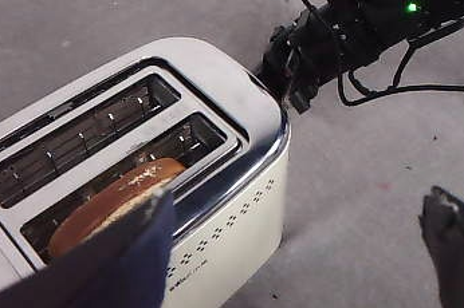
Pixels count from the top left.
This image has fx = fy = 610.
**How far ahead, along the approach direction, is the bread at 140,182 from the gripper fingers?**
23.4 centimeters

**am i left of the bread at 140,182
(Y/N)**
N

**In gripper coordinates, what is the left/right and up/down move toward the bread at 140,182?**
left 10.5 centimeters; down 12.6 centimeters

